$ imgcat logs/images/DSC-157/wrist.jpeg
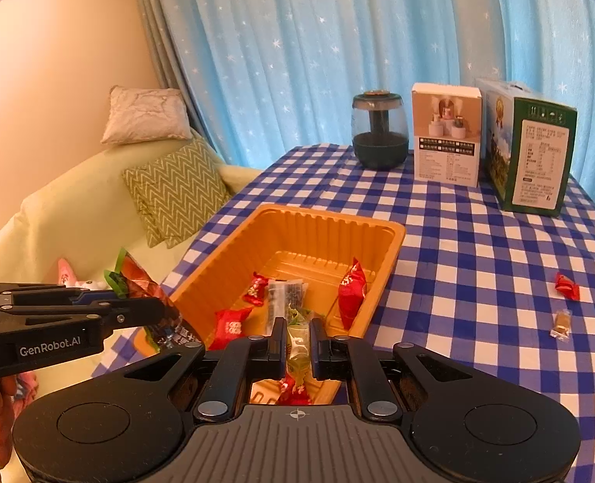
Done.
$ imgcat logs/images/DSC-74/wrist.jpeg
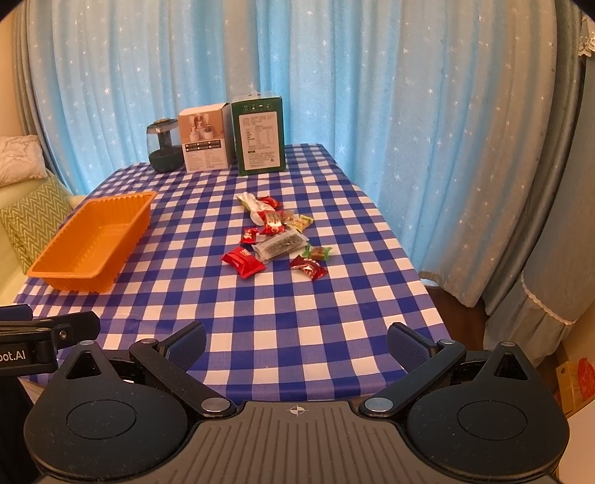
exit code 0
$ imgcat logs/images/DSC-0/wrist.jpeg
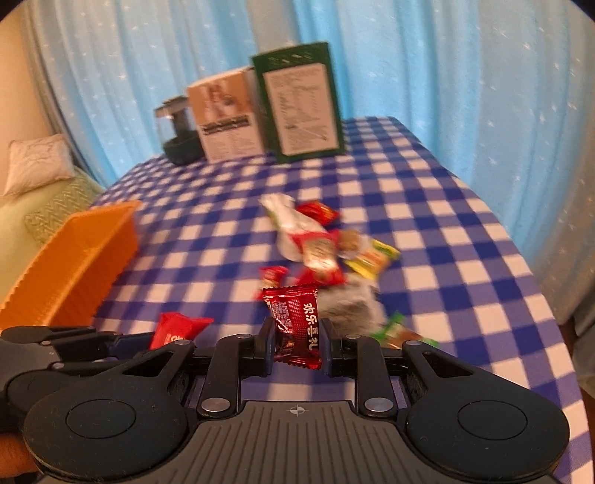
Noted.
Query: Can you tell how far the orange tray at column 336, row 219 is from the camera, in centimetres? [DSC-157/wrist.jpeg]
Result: 36.8
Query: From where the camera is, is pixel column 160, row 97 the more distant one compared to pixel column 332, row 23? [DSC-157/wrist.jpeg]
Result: yes
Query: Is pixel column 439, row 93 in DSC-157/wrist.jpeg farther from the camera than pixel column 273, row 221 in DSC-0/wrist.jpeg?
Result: yes
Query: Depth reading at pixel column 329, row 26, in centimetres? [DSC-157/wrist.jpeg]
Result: 71.1
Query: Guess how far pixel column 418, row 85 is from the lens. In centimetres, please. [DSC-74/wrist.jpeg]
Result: 73.8
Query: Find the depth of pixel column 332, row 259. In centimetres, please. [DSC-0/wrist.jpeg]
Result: 24.6
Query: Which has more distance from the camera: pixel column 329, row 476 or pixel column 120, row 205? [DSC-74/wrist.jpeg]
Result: pixel column 120, row 205
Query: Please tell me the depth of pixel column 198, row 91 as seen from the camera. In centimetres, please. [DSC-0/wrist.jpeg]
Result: 46.1
